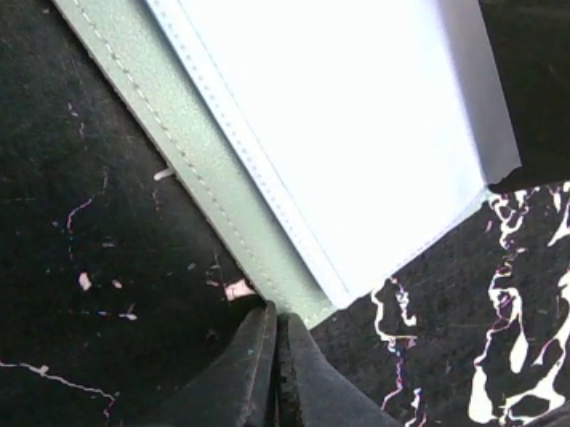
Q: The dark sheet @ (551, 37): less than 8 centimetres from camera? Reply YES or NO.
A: NO
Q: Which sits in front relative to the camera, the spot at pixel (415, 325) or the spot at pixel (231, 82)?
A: the spot at pixel (231, 82)
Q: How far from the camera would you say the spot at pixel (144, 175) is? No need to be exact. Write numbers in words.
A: twelve centimetres
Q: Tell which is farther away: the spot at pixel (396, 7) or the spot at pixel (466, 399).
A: the spot at pixel (466, 399)
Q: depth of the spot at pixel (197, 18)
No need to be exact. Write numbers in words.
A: eleven centimetres
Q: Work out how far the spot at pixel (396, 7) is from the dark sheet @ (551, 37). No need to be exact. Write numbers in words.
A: three centimetres
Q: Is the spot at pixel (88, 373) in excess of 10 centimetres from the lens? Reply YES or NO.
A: YES
